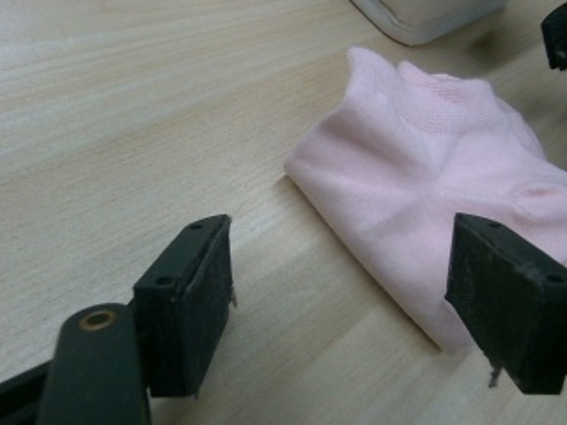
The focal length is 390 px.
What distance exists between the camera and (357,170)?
0.12 m

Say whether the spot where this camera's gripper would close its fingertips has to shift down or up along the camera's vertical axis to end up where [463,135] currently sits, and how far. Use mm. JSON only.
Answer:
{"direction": "up", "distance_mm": 35}

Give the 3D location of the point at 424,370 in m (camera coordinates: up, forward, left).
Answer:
(-0.050, 0.117, -0.044)

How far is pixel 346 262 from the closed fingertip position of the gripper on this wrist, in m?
0.02

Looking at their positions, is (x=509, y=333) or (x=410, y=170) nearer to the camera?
(x=509, y=333)

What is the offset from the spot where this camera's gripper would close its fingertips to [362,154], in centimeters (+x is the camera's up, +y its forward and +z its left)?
(2.6, 0.7, -0.7)

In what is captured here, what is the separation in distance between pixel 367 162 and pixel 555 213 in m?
0.06

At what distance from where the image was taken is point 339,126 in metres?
0.12

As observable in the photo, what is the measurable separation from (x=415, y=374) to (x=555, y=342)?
61 mm

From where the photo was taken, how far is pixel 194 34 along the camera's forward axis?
0.15 metres

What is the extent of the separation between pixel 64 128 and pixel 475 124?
0.14 metres

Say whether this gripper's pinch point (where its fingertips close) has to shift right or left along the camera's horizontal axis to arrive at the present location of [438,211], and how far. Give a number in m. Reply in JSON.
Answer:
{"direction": "right", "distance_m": 0.032}

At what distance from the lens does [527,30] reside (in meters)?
0.21

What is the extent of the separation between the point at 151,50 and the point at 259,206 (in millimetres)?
74

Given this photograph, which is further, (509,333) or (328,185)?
(328,185)

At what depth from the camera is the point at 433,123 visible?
0.13 metres

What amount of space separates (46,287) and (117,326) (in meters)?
0.06

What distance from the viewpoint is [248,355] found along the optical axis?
0.358 feet

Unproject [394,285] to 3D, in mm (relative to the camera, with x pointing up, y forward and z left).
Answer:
(-23, 119, -35)

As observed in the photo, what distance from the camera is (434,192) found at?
12.2cm

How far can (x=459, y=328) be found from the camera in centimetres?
11.0

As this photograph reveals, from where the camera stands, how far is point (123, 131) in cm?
13.0

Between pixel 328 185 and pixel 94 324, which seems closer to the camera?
pixel 94 324

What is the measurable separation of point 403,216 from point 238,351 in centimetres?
6.4

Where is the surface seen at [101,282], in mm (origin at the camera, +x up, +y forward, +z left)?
(-19, 109, 49)
